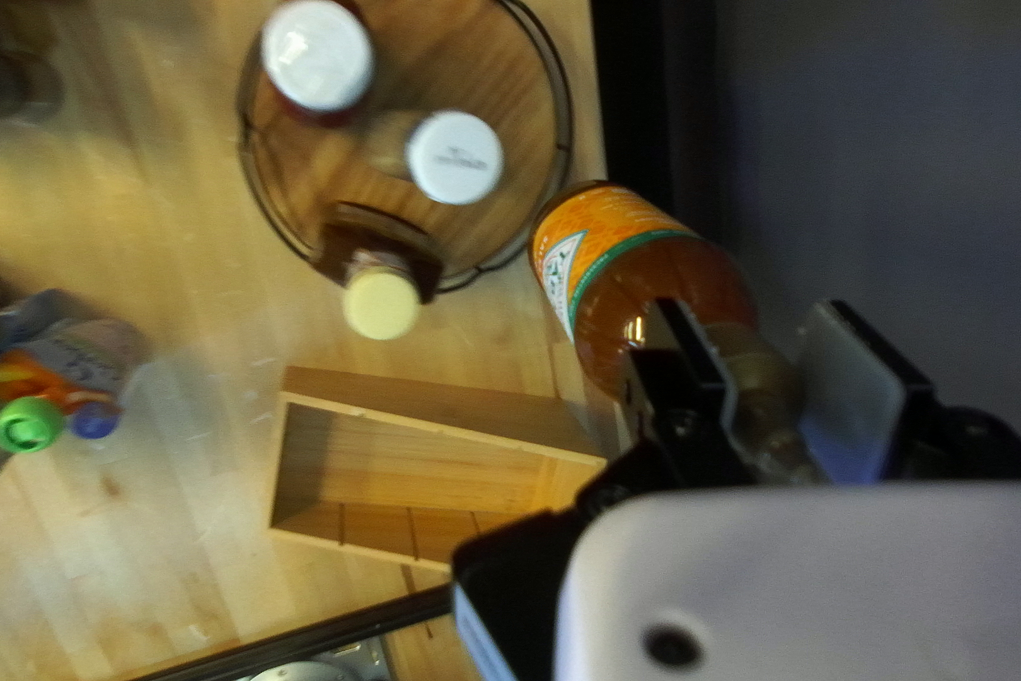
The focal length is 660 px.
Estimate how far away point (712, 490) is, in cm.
9.8
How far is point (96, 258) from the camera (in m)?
0.499
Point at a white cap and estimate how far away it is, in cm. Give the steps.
Pixel: (452, 154)
Endpoints: (423, 121), (486, 194)
Size in pixels = sqrt((486 - 423)^2 + (194 - 121)^2) = 96 px
Real size ≈ 4.3 cm
Distance from the camera = focal length * real size / size in pixels = 660 * 4.3 / 96 = 29.6 cm
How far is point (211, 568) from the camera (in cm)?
59.9
